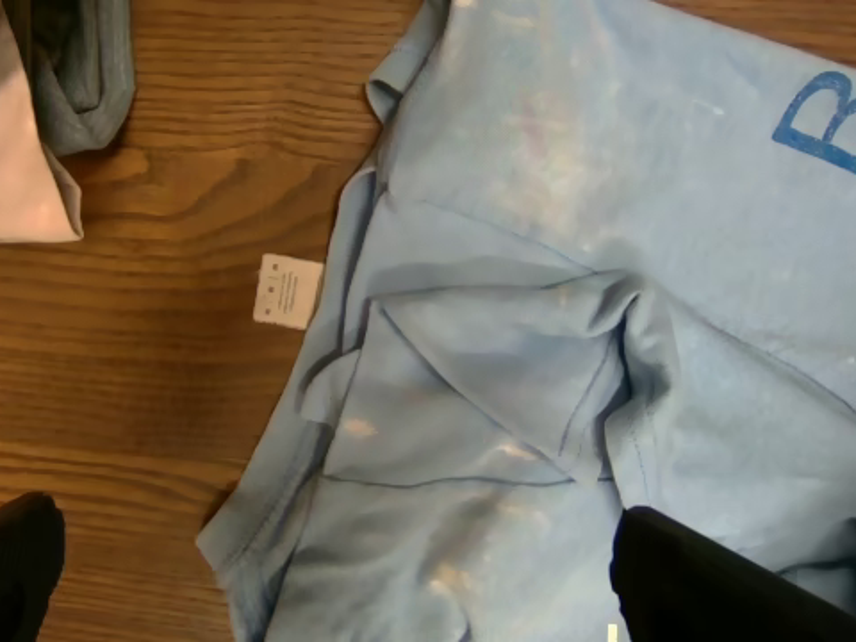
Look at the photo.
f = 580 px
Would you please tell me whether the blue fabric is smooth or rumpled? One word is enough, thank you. Rumpled
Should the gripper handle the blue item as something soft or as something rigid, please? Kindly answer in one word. Soft
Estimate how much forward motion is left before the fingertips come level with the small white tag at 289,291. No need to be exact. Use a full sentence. Measured along the approach axis, the fingertips are short of the small white tag at 289,291 by 14cm.
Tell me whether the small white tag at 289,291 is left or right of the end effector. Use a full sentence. Relative to my fingers, the small white tag at 289,291 is on my left.
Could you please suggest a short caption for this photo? Light blue garment on wooden surface
